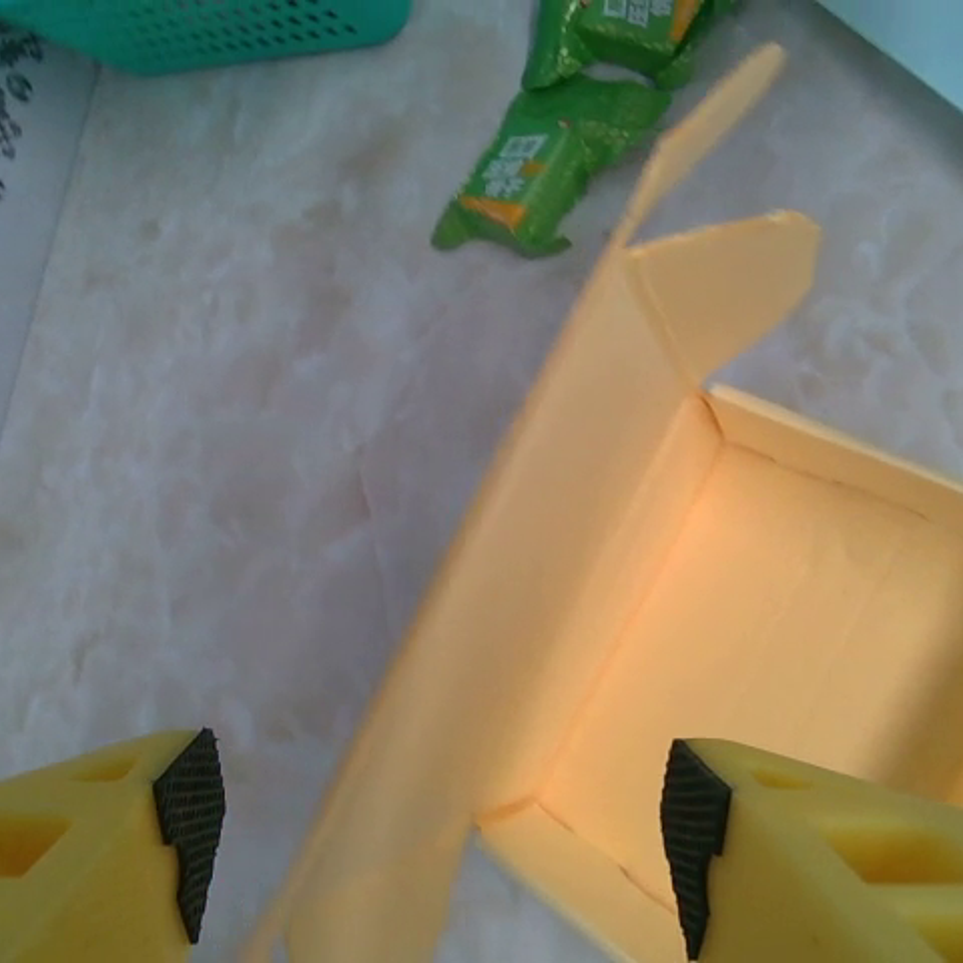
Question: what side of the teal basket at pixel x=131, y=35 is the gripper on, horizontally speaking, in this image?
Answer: Right

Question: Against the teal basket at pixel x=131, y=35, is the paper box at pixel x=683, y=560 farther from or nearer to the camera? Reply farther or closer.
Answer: Closer

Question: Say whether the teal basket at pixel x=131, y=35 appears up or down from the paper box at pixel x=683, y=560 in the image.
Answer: Up

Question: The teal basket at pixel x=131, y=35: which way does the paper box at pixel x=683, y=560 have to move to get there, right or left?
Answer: Left

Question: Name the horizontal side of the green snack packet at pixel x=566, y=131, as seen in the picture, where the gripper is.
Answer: Left

